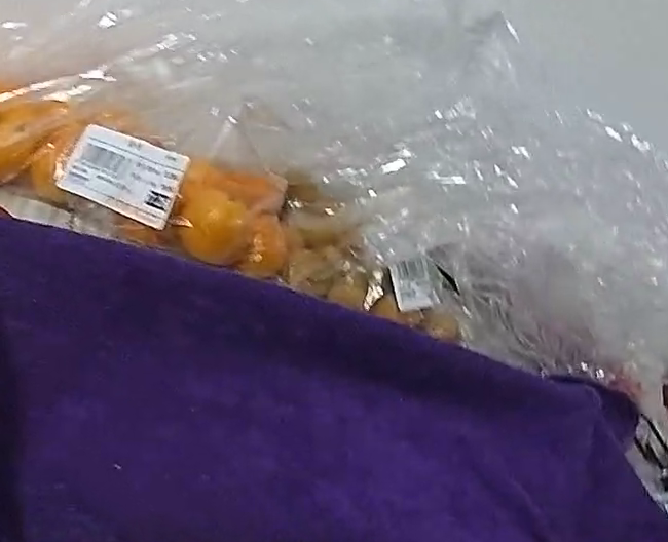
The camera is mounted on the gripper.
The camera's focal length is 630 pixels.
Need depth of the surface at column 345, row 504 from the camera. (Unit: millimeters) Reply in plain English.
Measured from the camera, the surface at column 345, row 504 is 209 mm away.

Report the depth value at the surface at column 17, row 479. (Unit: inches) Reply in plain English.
In this image, the depth of the surface at column 17, row 479 is roughly 5.8 in.

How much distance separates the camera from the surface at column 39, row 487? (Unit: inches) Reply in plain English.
The range from the camera to the surface at column 39, row 487 is 5.9 in.

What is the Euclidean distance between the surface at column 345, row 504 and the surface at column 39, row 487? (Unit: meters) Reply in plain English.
The distance from the surface at column 345, row 504 to the surface at column 39, row 487 is 0.106 m.

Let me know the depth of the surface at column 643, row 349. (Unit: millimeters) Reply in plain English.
The range from the camera to the surface at column 643, row 349 is 477 mm.

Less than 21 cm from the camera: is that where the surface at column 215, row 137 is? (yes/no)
No

